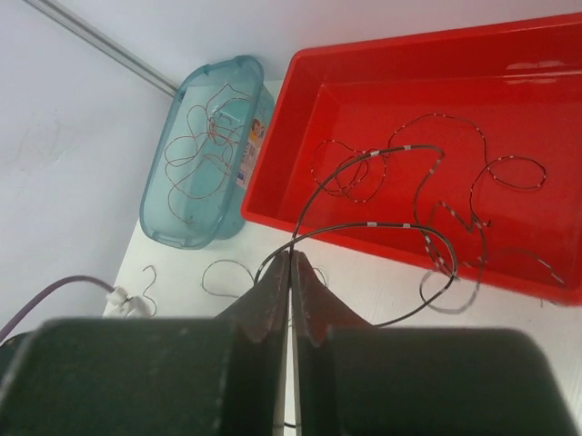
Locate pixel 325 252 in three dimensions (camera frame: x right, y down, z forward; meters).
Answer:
(0.046, 0.050, 0.539)

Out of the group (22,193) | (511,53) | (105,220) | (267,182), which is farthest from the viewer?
(105,220)

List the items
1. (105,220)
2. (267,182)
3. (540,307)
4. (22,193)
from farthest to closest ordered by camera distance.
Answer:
(105,220) → (22,193) → (267,182) → (540,307)

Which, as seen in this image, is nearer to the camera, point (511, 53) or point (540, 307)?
point (540, 307)

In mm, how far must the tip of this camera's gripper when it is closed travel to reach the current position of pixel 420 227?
348

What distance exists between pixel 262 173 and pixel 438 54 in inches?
11.68

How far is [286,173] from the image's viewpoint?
1.961 ft

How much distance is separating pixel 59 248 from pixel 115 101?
0.366 m

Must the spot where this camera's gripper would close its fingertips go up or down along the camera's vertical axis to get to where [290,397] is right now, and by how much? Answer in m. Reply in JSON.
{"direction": "down", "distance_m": 0.024}

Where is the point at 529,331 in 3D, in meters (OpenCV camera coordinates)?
(0.252, 0.120, 0.376)

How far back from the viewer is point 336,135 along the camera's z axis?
58.3 cm

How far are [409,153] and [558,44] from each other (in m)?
0.197

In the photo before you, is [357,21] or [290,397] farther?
[357,21]

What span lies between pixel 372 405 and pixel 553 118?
508 mm

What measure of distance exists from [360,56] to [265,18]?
0.512ft

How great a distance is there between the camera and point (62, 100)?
2.440 ft

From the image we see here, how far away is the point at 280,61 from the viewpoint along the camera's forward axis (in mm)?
637

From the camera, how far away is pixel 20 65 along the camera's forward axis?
2.223ft

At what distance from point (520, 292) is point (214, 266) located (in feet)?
1.627

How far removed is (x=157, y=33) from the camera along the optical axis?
680 mm

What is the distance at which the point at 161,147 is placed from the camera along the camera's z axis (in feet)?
2.428

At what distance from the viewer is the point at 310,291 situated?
0.099 m

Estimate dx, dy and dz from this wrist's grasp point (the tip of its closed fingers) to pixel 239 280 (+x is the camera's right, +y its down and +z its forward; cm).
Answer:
(-9.5, 8.9, 47.2)

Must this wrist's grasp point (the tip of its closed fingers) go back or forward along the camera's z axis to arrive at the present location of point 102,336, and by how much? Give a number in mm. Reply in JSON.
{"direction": "back", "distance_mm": 117}

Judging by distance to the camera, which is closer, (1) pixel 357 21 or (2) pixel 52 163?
(1) pixel 357 21

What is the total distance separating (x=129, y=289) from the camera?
790mm

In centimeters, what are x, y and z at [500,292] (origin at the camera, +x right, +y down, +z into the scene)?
(23.4, 8.3, 40.0)
